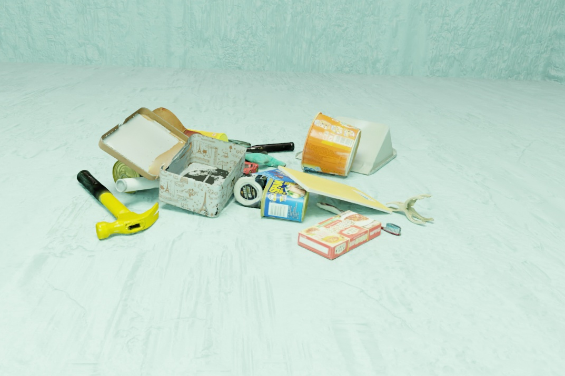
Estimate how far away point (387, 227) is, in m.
0.931
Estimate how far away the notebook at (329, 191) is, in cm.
99.4
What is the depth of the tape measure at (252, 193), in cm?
98.3
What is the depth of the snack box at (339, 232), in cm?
85.5
